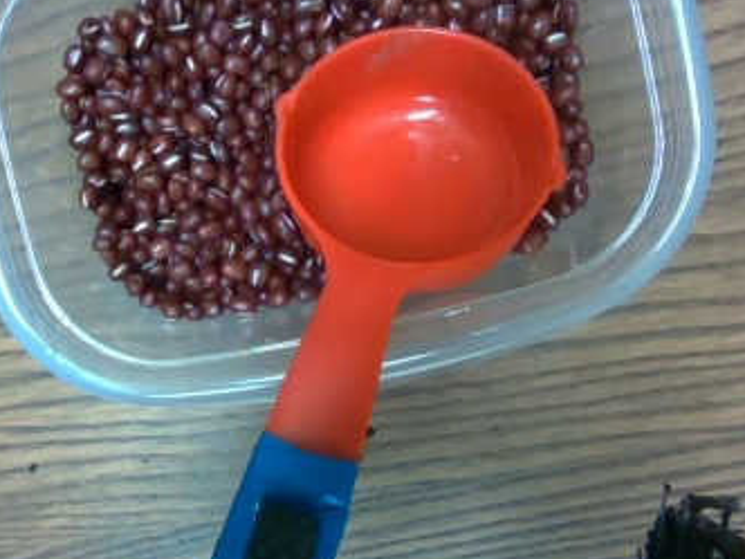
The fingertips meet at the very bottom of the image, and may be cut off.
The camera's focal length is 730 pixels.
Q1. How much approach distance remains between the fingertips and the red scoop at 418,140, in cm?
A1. 11.2

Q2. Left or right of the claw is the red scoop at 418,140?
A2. right

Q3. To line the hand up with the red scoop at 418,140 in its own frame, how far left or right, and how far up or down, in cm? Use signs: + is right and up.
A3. 3.1, 2.5

